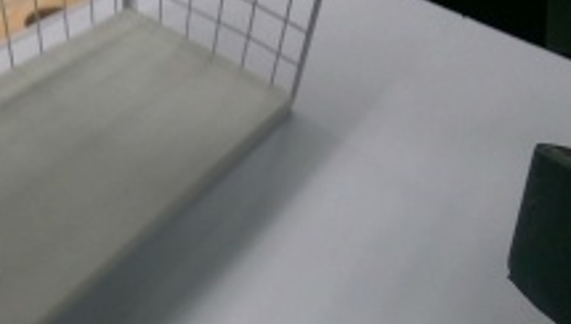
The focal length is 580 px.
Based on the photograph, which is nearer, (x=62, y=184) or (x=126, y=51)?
(x=62, y=184)

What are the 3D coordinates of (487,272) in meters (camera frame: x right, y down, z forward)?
(0.111, 0.062, 0.337)

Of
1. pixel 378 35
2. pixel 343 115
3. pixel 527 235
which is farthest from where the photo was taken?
pixel 378 35

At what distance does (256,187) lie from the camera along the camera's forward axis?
1.133ft

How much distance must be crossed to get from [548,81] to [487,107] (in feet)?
0.253

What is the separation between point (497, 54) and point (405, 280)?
10.56 inches

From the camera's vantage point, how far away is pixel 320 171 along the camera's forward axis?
36.7 centimetres

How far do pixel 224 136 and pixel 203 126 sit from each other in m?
0.015

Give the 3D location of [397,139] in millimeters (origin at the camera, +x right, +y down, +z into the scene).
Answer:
(74, -15, 405)

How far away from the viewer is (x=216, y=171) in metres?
0.335

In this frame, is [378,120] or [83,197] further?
[378,120]

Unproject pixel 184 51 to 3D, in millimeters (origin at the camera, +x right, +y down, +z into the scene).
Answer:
(-72, -78, 405)

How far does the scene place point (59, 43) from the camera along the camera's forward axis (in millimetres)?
383

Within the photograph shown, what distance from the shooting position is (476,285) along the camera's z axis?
0.329m

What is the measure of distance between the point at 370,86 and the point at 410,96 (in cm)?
3.0

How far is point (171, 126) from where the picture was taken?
346 mm

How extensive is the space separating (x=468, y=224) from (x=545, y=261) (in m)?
0.280

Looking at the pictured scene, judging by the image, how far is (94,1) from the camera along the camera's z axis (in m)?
0.437

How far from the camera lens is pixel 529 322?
0.319 m

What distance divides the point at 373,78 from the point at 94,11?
218mm

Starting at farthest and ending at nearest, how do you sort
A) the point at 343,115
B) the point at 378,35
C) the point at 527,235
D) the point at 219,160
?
the point at 378,35 > the point at 343,115 > the point at 219,160 > the point at 527,235

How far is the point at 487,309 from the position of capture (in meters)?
0.319

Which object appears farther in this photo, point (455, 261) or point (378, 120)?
point (378, 120)
